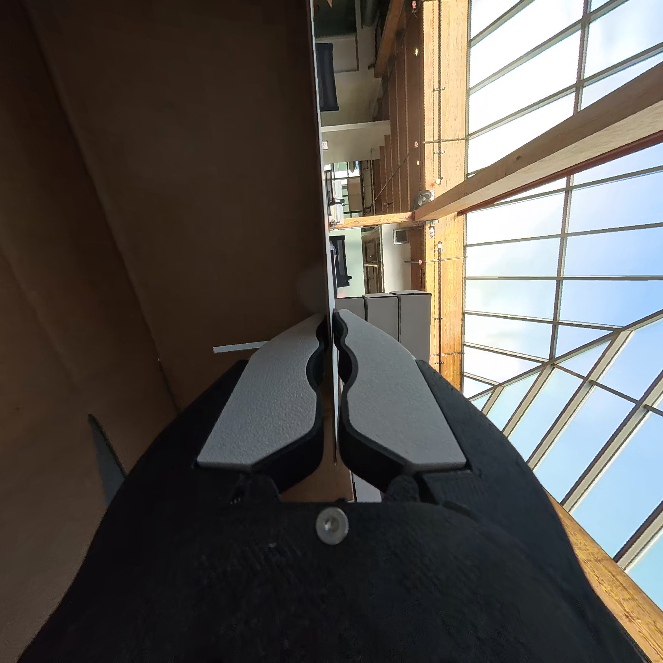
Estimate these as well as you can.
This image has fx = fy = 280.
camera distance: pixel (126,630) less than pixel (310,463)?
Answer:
Yes.
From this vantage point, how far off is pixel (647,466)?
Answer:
~367.7 centimeters.
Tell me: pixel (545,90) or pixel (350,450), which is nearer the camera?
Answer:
Pixel (350,450).
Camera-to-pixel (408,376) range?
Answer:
~8.8 centimeters.
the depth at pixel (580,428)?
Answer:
~460.6 centimeters.
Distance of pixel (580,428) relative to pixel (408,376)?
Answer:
~630.0 centimeters.
